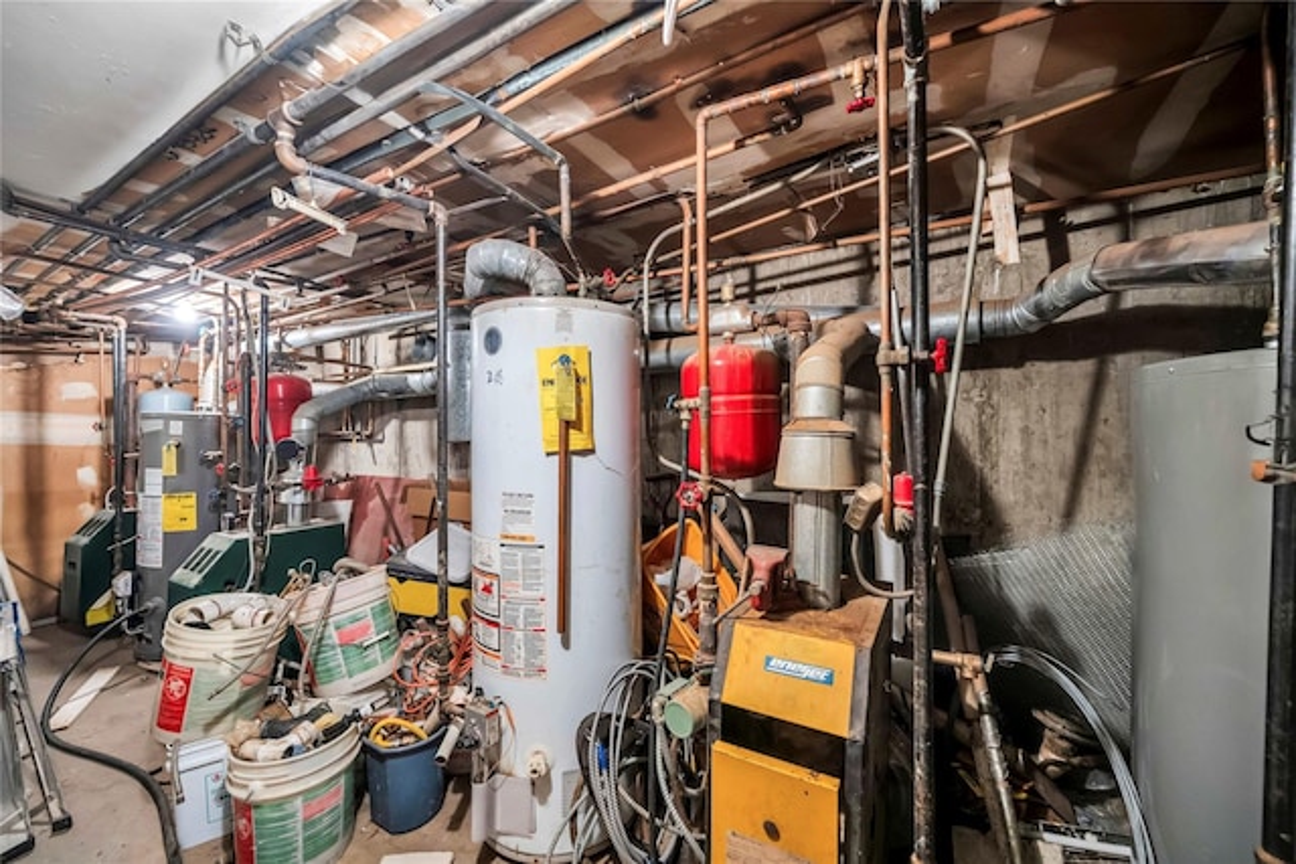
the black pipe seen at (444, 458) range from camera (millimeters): 1793
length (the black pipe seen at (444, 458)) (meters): 1.420
